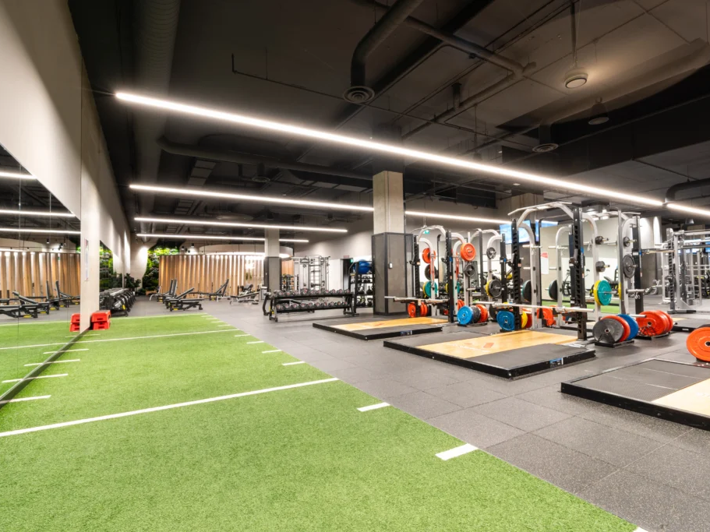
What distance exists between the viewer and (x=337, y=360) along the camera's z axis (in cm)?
473

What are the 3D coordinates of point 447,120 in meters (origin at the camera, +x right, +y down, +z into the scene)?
(2.08, -3.27, 8.19)

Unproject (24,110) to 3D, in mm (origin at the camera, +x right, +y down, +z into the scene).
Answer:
(-3217, -1517, 3500)

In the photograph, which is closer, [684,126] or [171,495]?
[171,495]

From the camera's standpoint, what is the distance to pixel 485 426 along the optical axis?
2.61 m

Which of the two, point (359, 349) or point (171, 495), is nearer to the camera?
point (171, 495)

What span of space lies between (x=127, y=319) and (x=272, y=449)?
9.24m

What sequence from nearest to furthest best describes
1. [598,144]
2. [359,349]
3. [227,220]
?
[359,349] → [598,144] → [227,220]

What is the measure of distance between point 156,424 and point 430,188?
12.4 metres

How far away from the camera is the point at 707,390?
9.87ft

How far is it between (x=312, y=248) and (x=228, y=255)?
528 centimetres

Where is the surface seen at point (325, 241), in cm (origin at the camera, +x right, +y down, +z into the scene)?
(-172, -140, 2107)

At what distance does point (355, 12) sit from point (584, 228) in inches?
503

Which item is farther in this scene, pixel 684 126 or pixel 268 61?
pixel 684 126

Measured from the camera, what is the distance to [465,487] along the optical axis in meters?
1.85

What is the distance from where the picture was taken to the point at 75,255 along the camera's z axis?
5793 mm

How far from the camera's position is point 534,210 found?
228 inches

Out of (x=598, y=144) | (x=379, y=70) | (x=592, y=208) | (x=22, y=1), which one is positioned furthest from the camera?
(x=592, y=208)

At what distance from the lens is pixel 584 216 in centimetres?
514

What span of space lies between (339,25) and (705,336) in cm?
598

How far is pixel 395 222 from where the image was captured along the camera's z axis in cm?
995

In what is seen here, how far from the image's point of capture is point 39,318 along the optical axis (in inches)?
196

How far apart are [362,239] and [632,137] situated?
1080 cm
